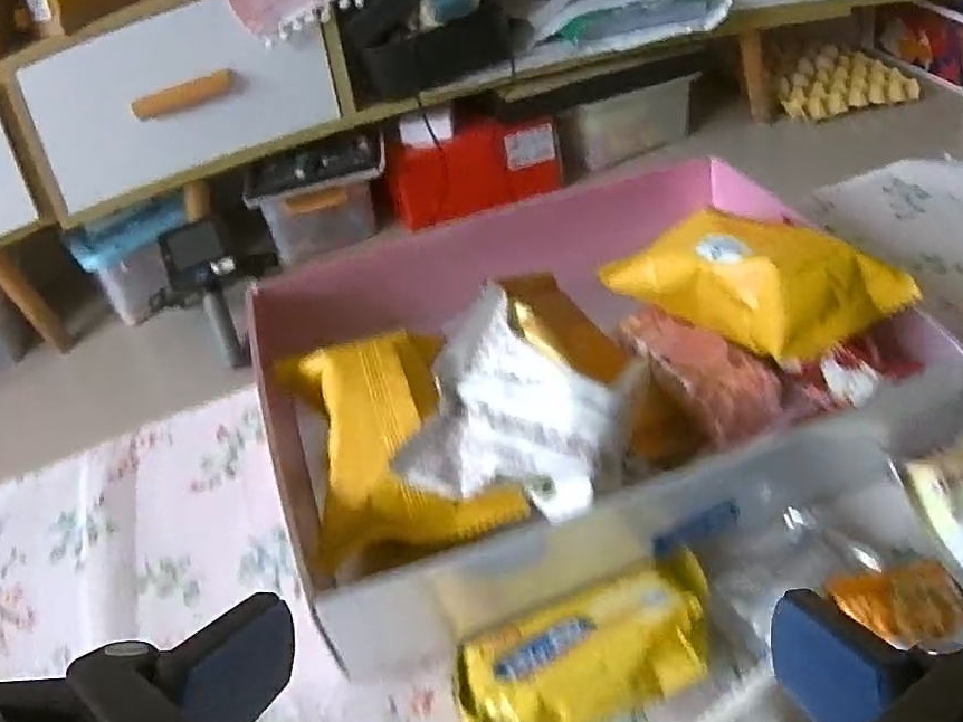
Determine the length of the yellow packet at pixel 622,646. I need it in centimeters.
7.6 centimeters
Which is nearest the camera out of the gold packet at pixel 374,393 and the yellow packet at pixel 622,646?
The yellow packet
